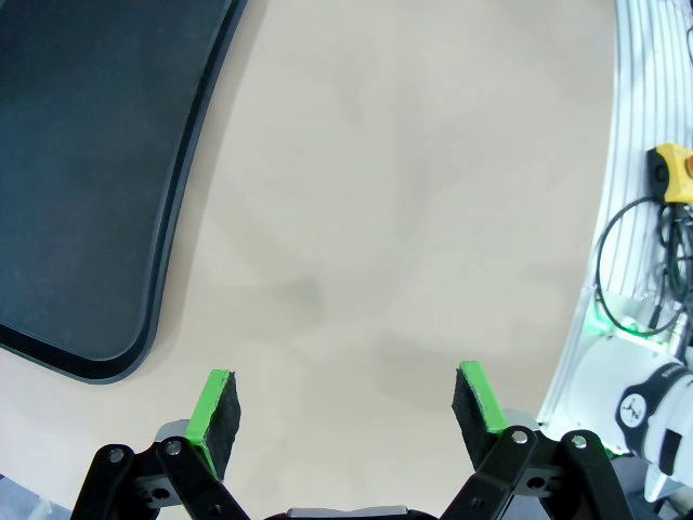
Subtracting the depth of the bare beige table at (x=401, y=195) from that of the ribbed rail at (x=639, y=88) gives 6.3 inches.
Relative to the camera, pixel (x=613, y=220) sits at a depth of 17.0 inches.
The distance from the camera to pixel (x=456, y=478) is 11.5 inches.
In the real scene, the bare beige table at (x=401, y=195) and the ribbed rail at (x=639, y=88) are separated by 19.1 inches, point to point.
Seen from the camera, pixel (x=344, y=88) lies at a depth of 9.7 inches.
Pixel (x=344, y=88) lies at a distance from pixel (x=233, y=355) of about 7.8 inches.
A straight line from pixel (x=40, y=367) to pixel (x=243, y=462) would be 7.1 inches long.
